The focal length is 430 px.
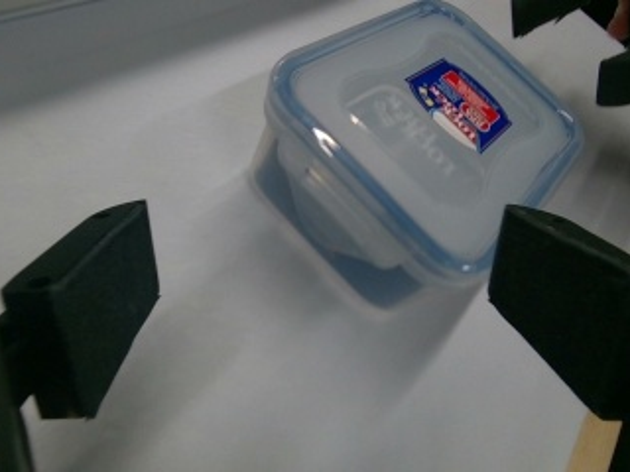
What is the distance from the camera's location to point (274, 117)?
128 millimetres

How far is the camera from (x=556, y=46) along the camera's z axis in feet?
1.145

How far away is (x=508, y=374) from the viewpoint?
174 millimetres

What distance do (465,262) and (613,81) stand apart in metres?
0.123

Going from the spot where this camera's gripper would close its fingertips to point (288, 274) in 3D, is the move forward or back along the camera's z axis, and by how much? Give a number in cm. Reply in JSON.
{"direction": "forward", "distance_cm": 4.4}

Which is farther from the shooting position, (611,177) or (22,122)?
(611,177)

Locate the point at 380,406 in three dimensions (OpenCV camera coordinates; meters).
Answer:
(0.022, 0.058, 0.146)

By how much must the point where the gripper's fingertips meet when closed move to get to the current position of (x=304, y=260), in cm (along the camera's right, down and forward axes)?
(-0.9, 0.7, 5.0)

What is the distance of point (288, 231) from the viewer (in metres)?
0.165

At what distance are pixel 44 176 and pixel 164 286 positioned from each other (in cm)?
5.5

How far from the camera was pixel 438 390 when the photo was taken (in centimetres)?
15.8

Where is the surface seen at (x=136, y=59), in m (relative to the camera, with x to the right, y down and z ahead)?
(-0.075, -0.074, 0.176)

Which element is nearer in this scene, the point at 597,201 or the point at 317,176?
the point at 317,176

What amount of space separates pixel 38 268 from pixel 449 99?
0.138 metres

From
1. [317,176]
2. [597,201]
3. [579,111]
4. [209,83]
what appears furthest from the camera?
[579,111]

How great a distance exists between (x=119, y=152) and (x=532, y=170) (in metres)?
0.149

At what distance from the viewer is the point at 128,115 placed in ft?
0.531

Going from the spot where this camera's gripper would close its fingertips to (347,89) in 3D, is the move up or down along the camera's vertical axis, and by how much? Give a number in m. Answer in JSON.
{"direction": "up", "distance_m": 0.049}

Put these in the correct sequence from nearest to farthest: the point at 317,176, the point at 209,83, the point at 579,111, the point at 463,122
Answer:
the point at 317,176 → the point at 463,122 → the point at 209,83 → the point at 579,111

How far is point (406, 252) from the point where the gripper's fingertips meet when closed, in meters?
0.024

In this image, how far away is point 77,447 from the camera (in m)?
0.108

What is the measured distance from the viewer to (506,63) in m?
0.188

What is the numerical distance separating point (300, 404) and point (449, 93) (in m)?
0.119

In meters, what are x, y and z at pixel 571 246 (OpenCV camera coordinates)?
(0.047, 0.002, 0.081)

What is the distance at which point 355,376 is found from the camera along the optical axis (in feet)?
0.484

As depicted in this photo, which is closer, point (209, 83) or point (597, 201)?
point (209, 83)

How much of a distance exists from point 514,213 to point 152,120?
0.135 meters
